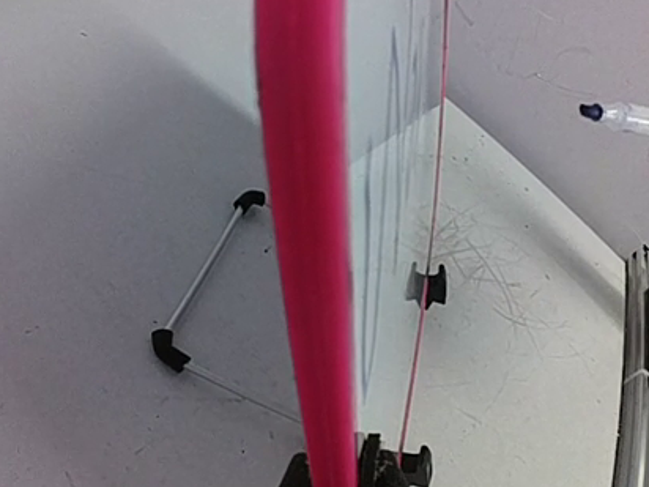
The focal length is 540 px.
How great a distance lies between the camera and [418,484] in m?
0.285

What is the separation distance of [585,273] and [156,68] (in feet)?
1.758

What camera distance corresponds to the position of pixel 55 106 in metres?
0.349

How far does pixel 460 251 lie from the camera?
0.494 meters

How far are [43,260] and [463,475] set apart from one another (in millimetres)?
287

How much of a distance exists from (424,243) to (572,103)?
1.314 ft

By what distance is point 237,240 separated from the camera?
36.1 centimetres

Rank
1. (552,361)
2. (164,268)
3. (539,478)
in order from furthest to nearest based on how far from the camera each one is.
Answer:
(552,361) > (539,478) > (164,268)

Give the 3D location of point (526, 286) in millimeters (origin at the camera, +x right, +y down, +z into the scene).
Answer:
(205, 45, 518)

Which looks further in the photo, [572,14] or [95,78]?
[572,14]

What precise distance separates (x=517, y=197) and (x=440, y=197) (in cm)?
16.2

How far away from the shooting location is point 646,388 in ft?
1.580

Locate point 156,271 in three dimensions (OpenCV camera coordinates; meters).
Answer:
(-0.100, 0.018, 0.311)

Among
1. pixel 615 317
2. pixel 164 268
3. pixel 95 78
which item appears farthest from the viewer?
pixel 615 317

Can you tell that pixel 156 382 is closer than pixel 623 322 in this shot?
Yes

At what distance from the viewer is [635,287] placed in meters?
0.650

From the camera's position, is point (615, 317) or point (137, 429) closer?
point (137, 429)

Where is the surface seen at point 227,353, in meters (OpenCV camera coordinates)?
(-0.055, 0.063, 0.300)

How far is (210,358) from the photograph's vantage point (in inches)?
11.49

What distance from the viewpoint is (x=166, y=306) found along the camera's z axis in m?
0.299

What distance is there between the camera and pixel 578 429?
0.407 m

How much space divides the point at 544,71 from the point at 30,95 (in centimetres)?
65.5

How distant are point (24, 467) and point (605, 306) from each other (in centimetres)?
60.6
